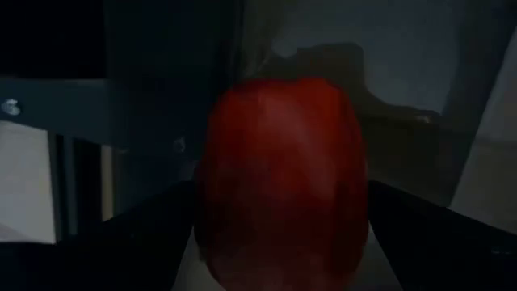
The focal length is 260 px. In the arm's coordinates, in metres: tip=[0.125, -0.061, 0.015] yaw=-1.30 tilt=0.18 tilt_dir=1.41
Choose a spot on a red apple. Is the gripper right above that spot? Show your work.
Red apple: pixel (282, 185)
Spot straight below the gripper: (284, 193)
Error right in the image ≈ 0.000 m
Error up in the image ≈ 0.012 m
Image right, in the arm's axes = (cos(yaw), sin(yaw)) = (cos(-1.30), sin(-1.30)) = (0.267, -0.964)
Image up, in the arm's axes = (-sin(yaw), cos(yaw)) = (0.964, 0.267)
Move = error right · image right + error up · image up = 0.000 · (0.267, -0.964) + 0.012 · (0.964, 0.267) = (0.012, 0.003) m
New position = tip + move = (0.125, -0.061) + (0.012, 0.003) = (0.137, -0.058) m
Distance to move = √(0.012² + 0.003²) = 0.012 m
Lined up (within 0.02 m)? 0.012 < 0.02, so yes
